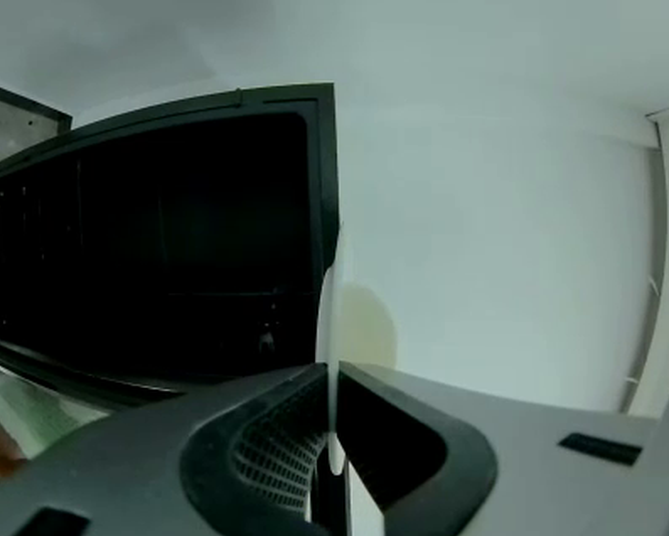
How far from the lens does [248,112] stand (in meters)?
0.247

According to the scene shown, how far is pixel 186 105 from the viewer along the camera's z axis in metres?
0.240

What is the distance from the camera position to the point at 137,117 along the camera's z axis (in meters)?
0.238

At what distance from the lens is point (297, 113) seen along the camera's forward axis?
0.250 m

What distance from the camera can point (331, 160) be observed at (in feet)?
0.854

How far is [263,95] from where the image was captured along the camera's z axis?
0.797ft

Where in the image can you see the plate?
(329, 307)

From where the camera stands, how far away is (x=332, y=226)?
272 millimetres

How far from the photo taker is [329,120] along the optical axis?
25.2 centimetres
